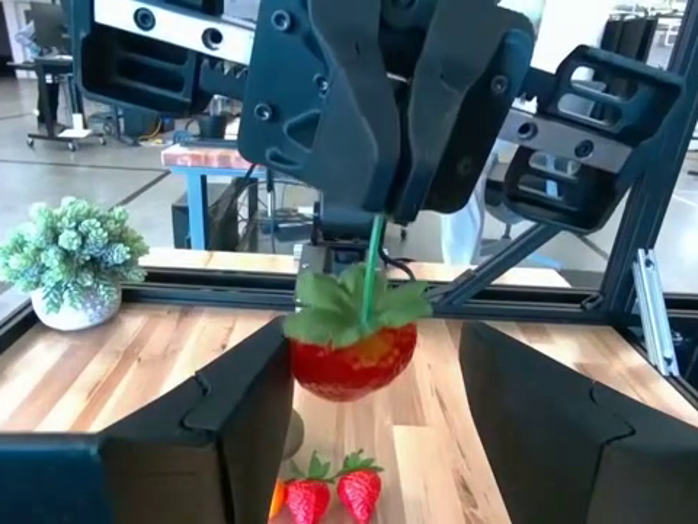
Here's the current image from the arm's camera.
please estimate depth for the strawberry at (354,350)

about 4.0 inches

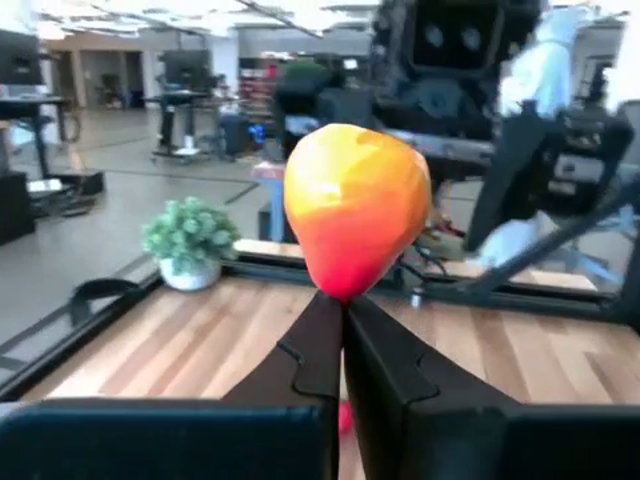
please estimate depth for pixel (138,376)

about 19.4 inches

